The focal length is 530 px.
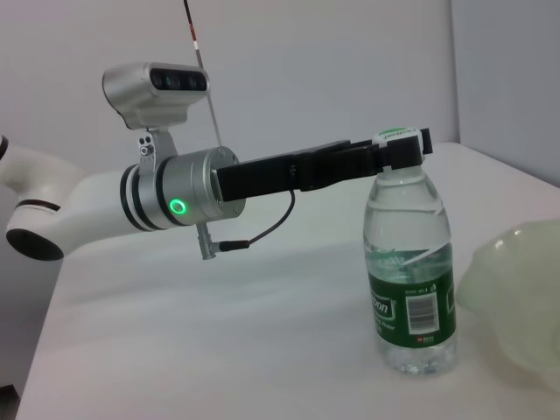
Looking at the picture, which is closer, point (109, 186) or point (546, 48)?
point (109, 186)

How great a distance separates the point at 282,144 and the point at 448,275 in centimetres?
46.0

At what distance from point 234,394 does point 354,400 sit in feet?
0.30

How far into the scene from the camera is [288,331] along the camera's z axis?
464mm

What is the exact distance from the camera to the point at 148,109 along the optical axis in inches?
15.46

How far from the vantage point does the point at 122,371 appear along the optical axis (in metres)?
0.45

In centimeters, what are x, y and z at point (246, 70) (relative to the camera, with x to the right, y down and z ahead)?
(-5.5, -19.3, 72.9)

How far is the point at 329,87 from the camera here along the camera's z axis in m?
0.76

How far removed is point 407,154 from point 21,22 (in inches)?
21.60

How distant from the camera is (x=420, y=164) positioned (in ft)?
1.13

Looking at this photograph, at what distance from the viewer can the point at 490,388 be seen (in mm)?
369

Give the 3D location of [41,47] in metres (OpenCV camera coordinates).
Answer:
(-0.306, -0.205, 0.671)

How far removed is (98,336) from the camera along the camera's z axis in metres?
0.51

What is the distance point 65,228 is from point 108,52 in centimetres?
33.9

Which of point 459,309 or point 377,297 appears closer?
point 377,297

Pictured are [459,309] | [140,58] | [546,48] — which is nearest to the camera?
[459,309]

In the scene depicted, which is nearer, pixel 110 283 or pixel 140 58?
pixel 110 283

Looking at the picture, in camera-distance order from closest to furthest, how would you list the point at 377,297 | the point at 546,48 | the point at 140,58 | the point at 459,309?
the point at 377,297, the point at 459,309, the point at 546,48, the point at 140,58

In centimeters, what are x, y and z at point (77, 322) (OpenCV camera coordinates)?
(-20.9, 11.2, 53.6)

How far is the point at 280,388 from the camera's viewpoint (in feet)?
1.32

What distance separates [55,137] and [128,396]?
42.6 centimetres

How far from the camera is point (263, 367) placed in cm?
42.6

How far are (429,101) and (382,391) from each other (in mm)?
532
